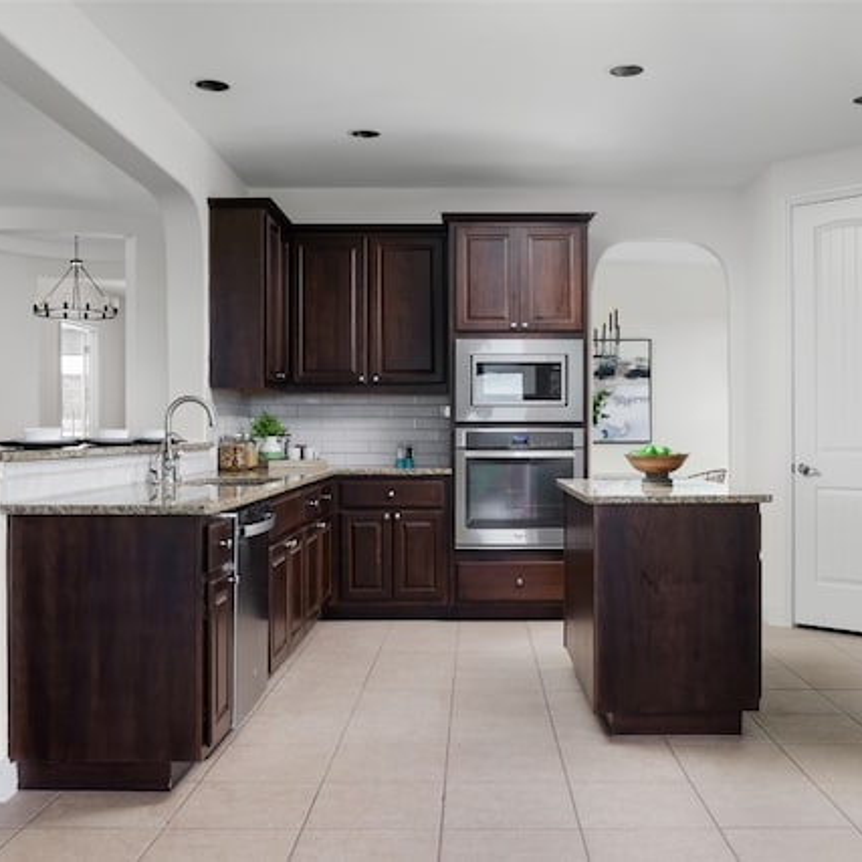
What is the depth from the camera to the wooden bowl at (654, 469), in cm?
409.0
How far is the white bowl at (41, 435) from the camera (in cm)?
350.2
